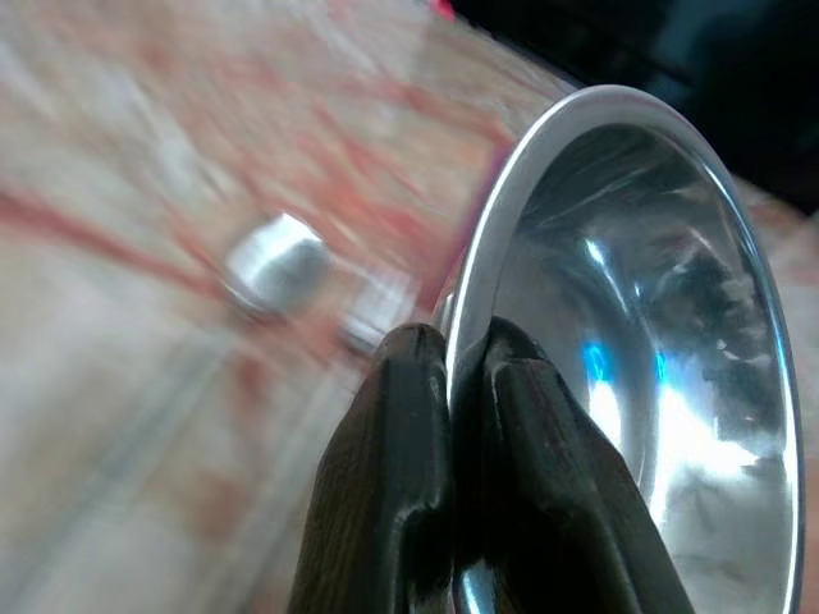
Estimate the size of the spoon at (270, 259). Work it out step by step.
Actual span ≈ 3.9 cm
Endpoints: (250, 233), (304, 304)
Span in the image = √((304 - 250)² + (304 - 233)²) = 89 px
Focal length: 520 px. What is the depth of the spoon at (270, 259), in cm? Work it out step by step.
Depth = focal length · actual span / span in the image = 520 · 3.9 / 89 = 22.8 cm
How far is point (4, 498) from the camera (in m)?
0.14
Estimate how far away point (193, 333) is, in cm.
20.2
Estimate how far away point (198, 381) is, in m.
0.19
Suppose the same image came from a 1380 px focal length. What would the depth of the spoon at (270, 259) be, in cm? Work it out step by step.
Depth = focal length · actual span / span in the image = 1380 · 3.9 / 89 = 60.5 cm
